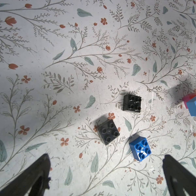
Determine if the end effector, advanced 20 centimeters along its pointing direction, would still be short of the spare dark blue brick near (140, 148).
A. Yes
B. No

B

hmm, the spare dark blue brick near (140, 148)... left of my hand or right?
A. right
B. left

A

